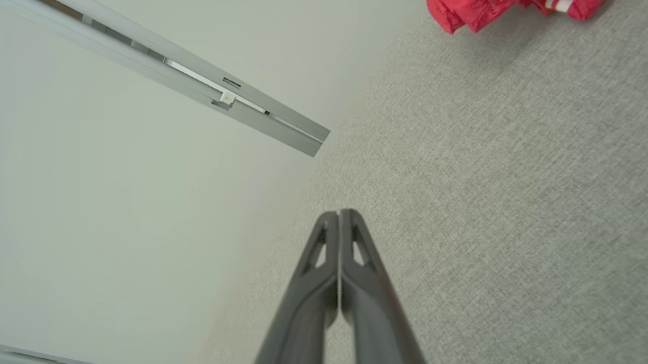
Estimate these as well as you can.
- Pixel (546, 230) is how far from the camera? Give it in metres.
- ~0.158 metres
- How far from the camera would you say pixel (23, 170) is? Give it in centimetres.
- ~73.6 centimetres
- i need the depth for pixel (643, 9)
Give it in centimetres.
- ~15.9 centimetres
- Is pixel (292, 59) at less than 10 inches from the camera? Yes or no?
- no
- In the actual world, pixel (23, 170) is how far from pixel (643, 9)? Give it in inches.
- ~38.3 inches
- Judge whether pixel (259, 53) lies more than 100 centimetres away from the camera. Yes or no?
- no
